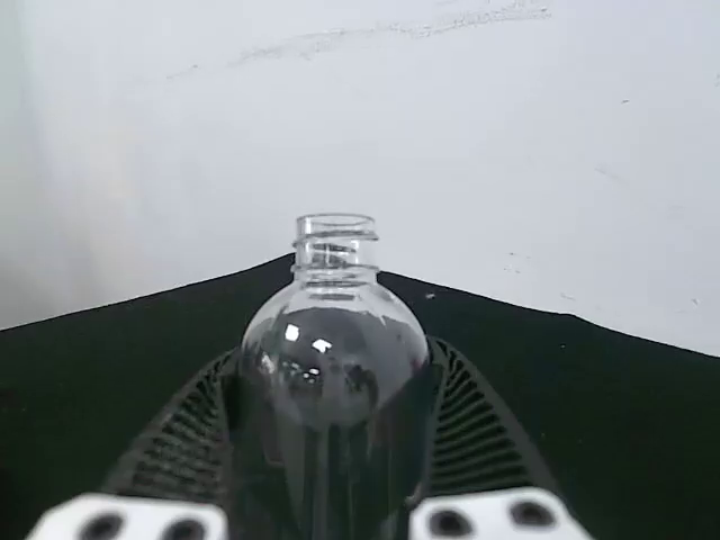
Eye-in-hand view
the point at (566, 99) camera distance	14 inches
